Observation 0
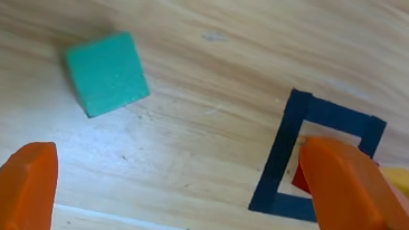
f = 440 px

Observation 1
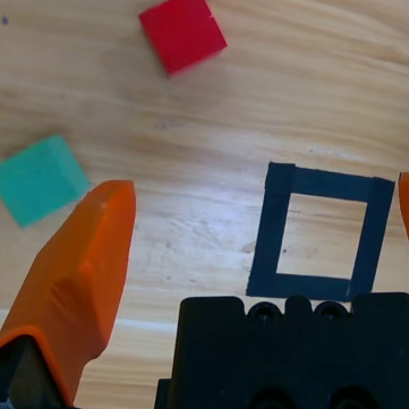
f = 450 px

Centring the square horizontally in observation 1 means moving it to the right.
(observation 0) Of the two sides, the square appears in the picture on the left.
